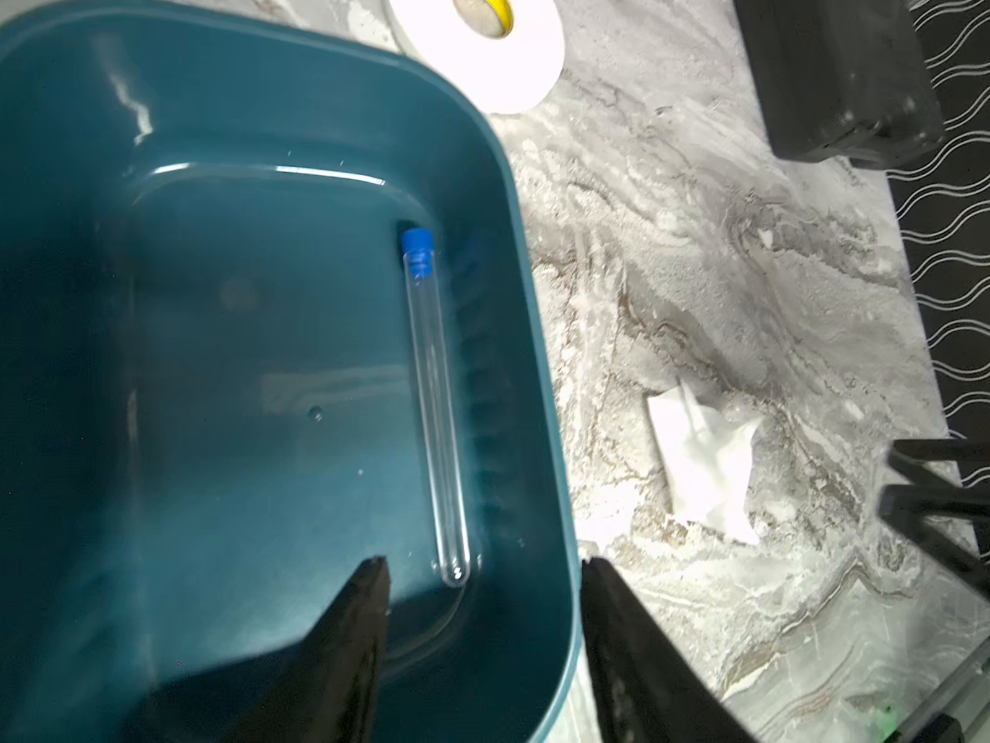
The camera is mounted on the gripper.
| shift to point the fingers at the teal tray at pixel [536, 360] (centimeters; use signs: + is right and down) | [1.9, -1.1] |
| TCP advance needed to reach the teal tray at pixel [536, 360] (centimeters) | 8.4 |
